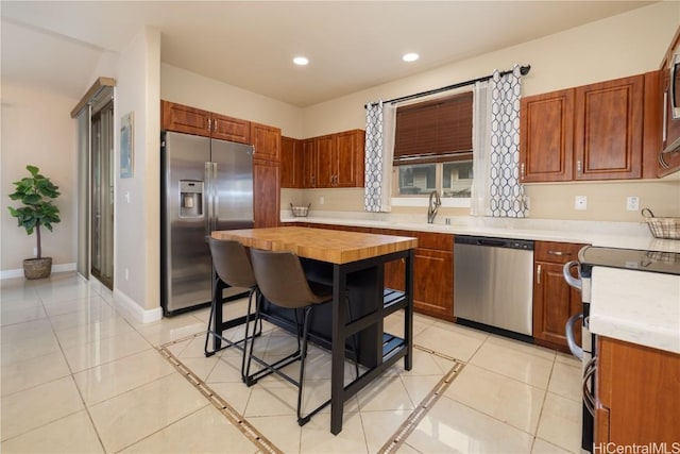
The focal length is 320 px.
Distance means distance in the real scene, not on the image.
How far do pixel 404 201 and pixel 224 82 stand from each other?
9.55 ft

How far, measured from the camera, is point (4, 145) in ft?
15.0

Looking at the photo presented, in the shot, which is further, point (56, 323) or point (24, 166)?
point (24, 166)

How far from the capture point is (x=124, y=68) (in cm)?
334

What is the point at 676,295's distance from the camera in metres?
0.83

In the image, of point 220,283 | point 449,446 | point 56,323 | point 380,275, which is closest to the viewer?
point 449,446

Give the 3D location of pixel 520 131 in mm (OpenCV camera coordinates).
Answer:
(1697, -901, 3008)

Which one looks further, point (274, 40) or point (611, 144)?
point (274, 40)

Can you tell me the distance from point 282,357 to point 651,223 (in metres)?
2.99

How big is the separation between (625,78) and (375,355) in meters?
2.83

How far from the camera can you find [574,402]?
1.89 metres

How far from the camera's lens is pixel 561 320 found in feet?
8.19

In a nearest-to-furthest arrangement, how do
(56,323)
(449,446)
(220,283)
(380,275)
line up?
(449,446), (380,275), (220,283), (56,323)

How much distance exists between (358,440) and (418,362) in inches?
36.7

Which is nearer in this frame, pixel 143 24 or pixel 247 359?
pixel 247 359

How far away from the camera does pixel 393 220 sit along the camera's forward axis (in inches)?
166

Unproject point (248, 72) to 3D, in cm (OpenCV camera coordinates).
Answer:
(-116, -194, 402)

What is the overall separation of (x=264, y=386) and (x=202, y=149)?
242cm

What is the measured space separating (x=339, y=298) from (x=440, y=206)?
2573 mm

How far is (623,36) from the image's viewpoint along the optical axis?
267 centimetres

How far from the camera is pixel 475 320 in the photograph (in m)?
2.94

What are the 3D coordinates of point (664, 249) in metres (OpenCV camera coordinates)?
(1.93, 0.13, 1.90)

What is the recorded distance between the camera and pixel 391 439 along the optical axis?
5.25 ft
